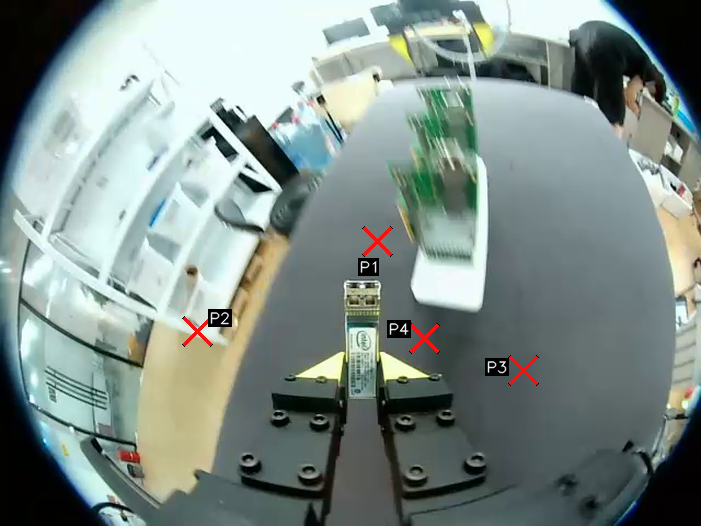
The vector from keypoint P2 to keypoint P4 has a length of 1416mm.
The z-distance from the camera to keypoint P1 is 316mm.
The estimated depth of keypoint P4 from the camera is 237mm.
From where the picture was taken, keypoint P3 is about 177mm away.
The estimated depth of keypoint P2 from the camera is 1106mm.
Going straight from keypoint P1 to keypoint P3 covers 246mm.
